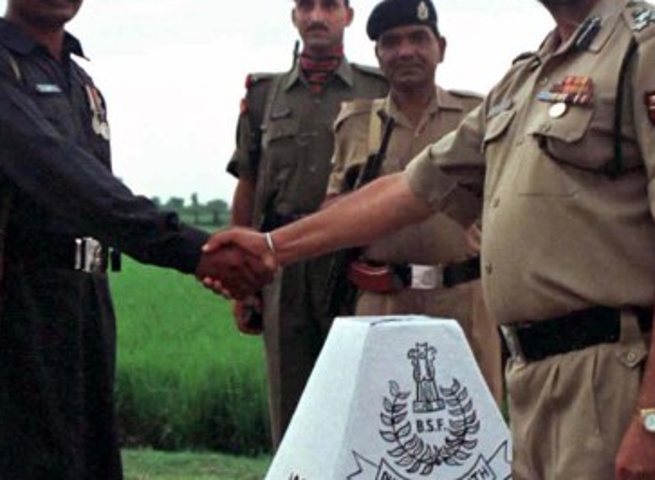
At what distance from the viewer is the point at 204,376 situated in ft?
37.4

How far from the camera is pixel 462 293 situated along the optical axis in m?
5.16

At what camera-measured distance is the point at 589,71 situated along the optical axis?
2661 mm

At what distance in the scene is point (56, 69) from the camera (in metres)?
3.71

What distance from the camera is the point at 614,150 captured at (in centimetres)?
261

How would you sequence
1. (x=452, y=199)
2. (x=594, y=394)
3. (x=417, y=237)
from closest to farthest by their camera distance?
(x=594, y=394) < (x=452, y=199) < (x=417, y=237)

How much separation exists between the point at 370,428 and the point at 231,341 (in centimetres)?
1192

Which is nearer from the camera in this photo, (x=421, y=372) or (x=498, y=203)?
(x=498, y=203)

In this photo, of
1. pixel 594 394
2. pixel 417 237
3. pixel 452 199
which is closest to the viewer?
pixel 594 394

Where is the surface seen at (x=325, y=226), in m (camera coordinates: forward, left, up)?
(3.52, 0.00, 0.03)

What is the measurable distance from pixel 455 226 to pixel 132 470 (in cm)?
406

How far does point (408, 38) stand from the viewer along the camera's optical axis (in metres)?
5.38

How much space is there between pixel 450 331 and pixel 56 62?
1194 mm

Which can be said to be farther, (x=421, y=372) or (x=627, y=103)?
(x=421, y=372)

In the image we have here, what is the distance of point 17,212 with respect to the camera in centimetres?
351

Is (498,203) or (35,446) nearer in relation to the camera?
(498,203)

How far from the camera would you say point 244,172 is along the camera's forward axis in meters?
5.96

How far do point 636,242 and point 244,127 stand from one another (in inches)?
138

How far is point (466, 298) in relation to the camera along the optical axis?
5.16 metres

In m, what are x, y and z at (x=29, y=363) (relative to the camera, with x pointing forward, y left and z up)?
(3.47, 0.68, -0.28)

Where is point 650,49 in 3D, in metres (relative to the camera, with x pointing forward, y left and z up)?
(2.58, -0.55, 0.32)

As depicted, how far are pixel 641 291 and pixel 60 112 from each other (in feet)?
5.23

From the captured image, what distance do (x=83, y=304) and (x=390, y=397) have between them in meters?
0.84
